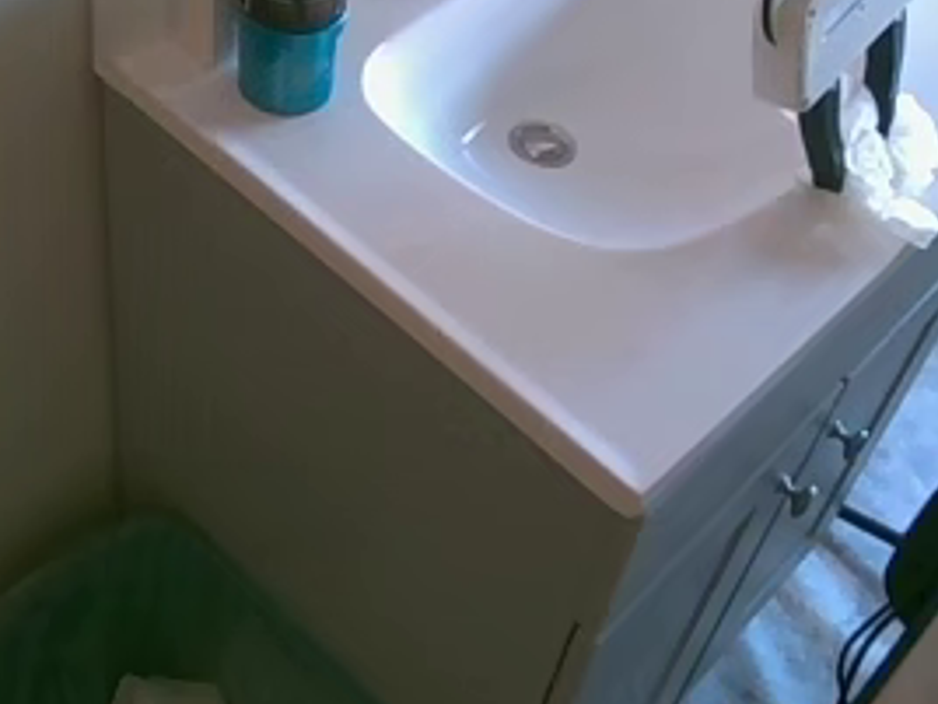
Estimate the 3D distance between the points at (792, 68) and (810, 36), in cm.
2.1
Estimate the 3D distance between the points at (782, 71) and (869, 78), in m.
0.16
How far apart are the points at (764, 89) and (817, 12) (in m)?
0.05
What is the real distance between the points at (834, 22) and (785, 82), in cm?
5.2
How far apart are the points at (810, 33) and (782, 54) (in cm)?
2.0
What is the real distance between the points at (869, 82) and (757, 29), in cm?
17.3
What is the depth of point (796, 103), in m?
0.81
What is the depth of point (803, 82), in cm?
80.1
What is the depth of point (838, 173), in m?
0.89
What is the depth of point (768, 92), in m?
0.81
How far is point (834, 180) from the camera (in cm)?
89.0
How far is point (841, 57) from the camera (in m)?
0.83
